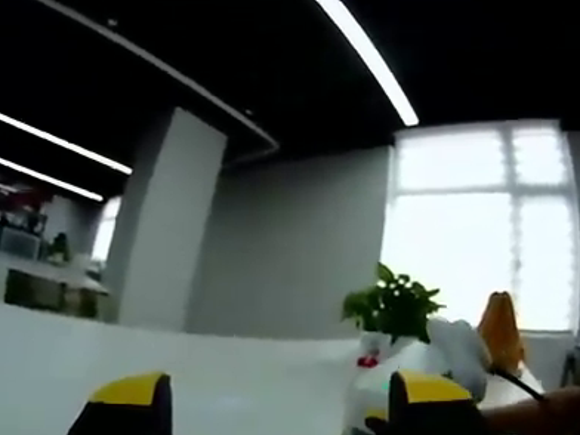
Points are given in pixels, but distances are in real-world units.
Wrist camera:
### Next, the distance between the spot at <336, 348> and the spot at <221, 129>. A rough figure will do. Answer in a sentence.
Measured point to point, the spot at <336, 348> and the spot at <221, 129> are 9 feet apart.

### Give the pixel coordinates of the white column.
<162, 222>

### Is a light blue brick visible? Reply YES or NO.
NO.

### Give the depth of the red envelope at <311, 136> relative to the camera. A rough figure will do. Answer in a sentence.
I don't see any red envelope in this image.

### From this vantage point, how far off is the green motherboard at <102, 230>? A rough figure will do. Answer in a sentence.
I can't find the green motherboard in this picture.

